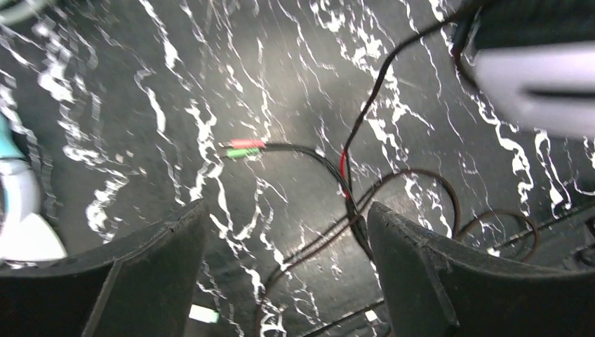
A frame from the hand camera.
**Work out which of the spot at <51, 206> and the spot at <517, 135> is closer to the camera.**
spot at <51, 206>

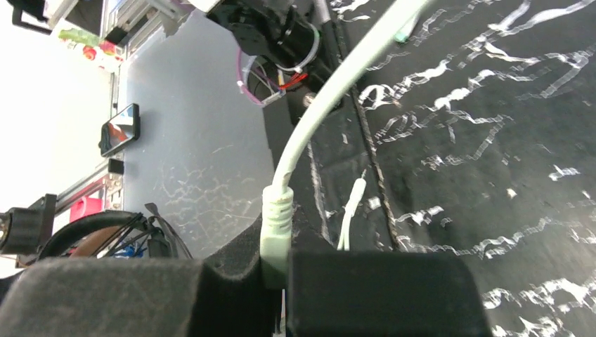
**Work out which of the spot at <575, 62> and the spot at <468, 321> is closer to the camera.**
spot at <468, 321>

